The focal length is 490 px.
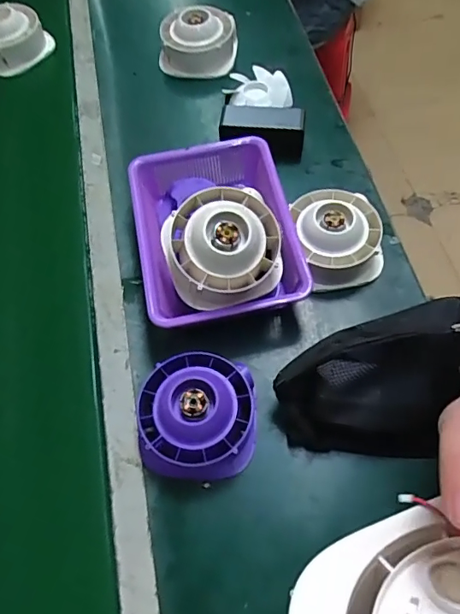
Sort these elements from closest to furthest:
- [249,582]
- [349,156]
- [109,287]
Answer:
[249,582], [109,287], [349,156]

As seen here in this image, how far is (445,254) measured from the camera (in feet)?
5.327

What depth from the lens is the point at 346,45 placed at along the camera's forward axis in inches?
61.37

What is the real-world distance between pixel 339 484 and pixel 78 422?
316 millimetres

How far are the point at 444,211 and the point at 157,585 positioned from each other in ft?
4.915

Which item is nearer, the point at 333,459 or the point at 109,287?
the point at 333,459

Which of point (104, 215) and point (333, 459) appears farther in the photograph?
point (104, 215)

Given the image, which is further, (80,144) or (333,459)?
(80,144)

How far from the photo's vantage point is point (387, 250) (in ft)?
2.192

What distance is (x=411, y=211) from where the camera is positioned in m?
1.636

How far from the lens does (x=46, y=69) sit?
944 millimetres

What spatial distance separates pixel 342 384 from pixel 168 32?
0.691 m

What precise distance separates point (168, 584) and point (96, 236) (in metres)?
0.462

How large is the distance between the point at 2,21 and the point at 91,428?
0.754 metres

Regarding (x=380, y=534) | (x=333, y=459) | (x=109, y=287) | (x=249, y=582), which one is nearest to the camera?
(x=380, y=534)

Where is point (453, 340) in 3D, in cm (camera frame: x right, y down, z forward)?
(24.3, 3.7, 53.6)

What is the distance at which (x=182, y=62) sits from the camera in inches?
34.14

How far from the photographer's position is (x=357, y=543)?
0.197 meters

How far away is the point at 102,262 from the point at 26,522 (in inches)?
13.34

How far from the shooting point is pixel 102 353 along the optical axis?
24.94 inches

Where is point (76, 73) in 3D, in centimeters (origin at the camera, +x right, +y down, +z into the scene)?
(-27.7, -42.2, 88.9)

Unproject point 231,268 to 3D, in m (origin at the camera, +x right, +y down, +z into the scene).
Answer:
(0.001, -0.043, 0.554)

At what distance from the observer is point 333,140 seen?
0.773 meters
